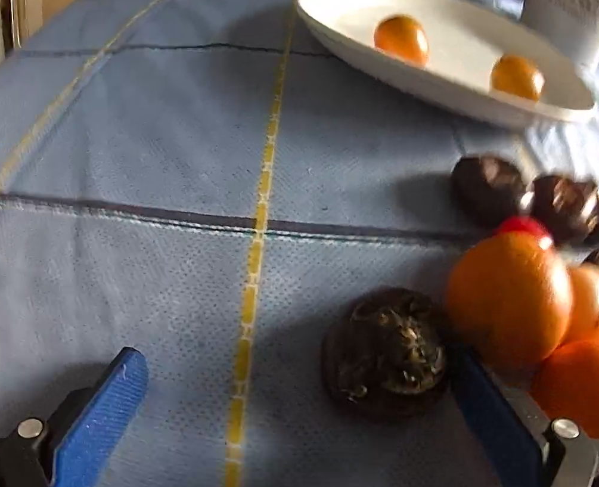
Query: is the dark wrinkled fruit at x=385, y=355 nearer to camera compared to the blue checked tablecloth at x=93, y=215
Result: yes
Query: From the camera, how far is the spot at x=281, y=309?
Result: 13.1 cm
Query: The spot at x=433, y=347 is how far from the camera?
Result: 9.7 cm
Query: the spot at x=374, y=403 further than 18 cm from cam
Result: no
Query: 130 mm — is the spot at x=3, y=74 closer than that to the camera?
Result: no
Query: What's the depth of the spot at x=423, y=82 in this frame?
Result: 17.7 cm
